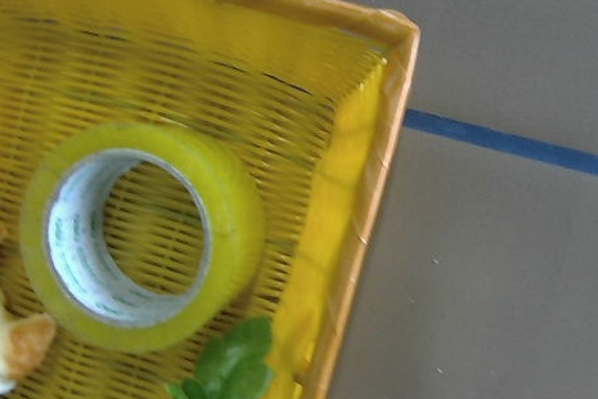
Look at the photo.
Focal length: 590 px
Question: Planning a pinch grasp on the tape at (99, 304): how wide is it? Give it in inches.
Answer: Roughly 4.5 inches.

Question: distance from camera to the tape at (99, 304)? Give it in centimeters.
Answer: Maybe 29.2 centimeters.

